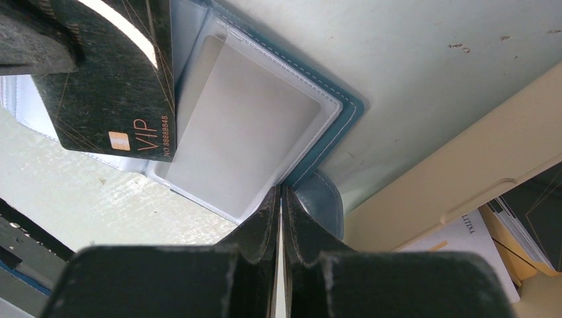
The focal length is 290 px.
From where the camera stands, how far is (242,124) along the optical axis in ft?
0.420

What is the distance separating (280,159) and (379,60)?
0.198 feet

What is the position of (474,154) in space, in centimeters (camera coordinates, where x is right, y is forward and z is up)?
(7.0, 10.3, 0.2)

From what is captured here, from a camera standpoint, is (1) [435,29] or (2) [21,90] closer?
(1) [435,29]

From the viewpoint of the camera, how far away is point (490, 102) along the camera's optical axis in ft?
0.382

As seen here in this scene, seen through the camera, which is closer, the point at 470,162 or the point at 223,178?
the point at 470,162

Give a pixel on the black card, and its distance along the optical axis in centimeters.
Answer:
[112,86], 11.7 centimeters

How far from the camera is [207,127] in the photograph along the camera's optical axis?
5.16 inches

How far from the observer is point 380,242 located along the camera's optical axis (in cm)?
11.6

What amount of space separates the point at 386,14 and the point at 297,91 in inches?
1.70

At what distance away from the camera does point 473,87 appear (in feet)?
0.374

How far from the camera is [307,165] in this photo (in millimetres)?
137

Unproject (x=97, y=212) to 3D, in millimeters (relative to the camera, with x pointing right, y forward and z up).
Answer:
(-126, 192, -36)

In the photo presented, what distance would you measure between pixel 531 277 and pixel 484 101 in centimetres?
10.0

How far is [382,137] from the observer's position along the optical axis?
0.132 m

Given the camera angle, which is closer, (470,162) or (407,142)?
(470,162)

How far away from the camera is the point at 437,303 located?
0.030 metres

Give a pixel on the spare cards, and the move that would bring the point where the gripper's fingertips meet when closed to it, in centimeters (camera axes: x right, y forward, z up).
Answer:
(530, 205), offset (9.0, -4.8, 0.0)

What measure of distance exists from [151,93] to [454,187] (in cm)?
12.4
